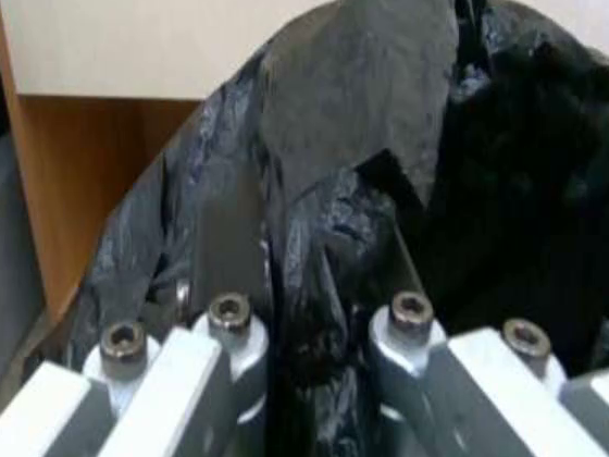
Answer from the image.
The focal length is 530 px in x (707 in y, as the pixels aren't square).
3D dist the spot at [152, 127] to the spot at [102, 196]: 14.9 cm.
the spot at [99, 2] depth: 42.6 cm.
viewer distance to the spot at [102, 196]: 67.6 cm.
